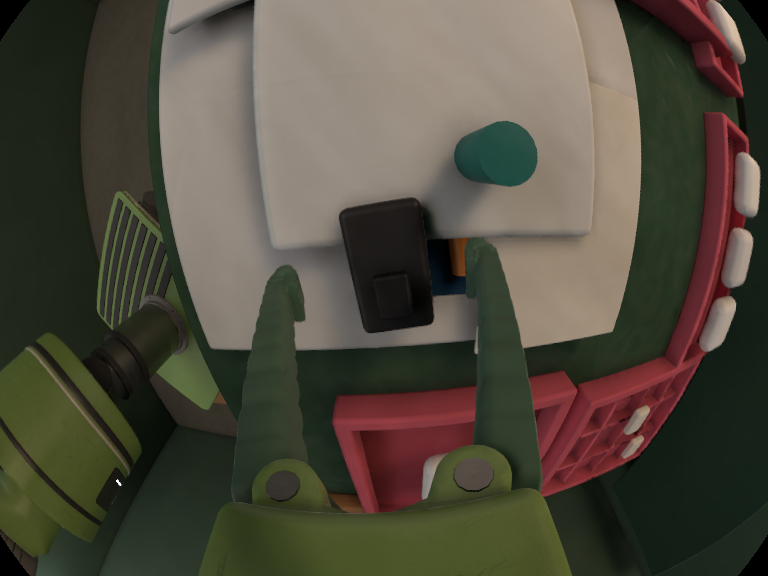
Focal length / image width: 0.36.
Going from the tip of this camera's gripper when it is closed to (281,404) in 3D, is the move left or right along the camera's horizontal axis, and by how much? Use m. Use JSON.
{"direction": "left", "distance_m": 0.035}

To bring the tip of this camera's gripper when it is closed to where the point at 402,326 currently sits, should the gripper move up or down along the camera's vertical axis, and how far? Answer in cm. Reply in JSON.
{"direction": "down", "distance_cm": 5.3}

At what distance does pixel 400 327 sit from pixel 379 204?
0.123 metres

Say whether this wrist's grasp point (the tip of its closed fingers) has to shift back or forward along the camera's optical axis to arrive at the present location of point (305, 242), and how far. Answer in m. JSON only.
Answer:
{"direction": "forward", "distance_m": 0.024}

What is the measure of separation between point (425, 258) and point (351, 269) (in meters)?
0.069

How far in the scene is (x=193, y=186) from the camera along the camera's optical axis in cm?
26.7

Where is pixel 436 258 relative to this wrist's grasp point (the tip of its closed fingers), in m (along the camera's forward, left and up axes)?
(0.066, -0.060, 0.019)

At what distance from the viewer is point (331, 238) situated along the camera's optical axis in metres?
0.255

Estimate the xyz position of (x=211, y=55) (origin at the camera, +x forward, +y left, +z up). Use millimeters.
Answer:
(200, 208, 281)

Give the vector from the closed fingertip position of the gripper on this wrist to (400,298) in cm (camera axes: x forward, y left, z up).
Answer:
(1.7, -1.7, -2.3)

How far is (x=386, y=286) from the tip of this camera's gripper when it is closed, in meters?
0.018

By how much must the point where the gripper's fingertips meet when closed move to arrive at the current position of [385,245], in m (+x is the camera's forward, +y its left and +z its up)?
(0.009, -0.003, 0.024)

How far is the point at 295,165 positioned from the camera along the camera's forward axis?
0.227m

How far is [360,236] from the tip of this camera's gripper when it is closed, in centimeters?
3.8

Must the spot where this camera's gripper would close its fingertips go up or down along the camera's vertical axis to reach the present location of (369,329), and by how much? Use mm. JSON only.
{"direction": "down", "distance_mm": 56}

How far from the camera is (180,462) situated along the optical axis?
129.9 cm

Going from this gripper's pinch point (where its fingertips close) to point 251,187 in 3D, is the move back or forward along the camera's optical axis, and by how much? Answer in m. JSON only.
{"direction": "forward", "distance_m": 0.038}

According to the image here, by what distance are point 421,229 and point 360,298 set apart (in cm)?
8.7

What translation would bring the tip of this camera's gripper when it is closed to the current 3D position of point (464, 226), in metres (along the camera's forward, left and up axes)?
(0.016, -0.078, 0.045)

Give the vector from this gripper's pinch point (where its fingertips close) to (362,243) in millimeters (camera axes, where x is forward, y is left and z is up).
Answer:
(9, 17, 26)
